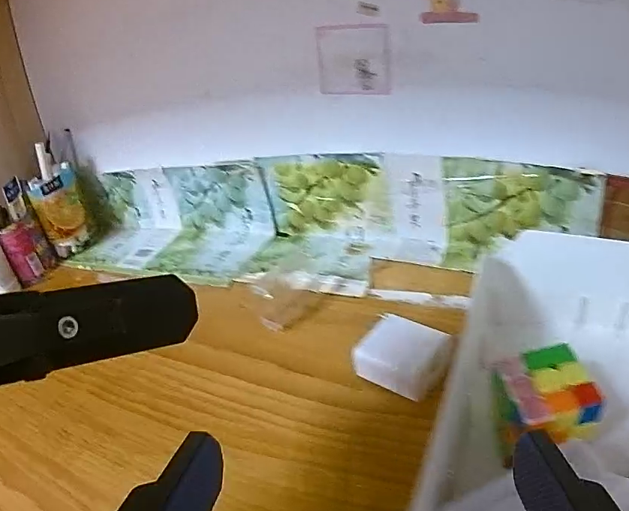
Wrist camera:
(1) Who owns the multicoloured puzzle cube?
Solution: Can't tell from the photo.
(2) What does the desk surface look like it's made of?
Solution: Wood, or a wood-look finish.
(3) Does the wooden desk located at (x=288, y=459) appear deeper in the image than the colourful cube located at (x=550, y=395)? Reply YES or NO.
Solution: YES.
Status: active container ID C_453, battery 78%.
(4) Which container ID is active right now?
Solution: C_453
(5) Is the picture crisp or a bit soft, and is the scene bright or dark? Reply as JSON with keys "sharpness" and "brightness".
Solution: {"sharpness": "a bit soft", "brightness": "bright"}
